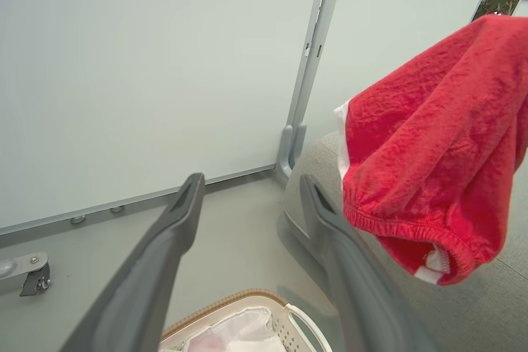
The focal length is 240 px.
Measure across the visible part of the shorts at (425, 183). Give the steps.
Physical span ≈ 22.4 cm
Edge pixels: (412, 275), (447, 36)
Span in the image = sqrt((447 - 412)^2 + (275 - 36)^2) = 242 px
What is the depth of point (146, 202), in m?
0.775
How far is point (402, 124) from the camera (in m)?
0.230
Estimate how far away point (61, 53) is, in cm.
42.6
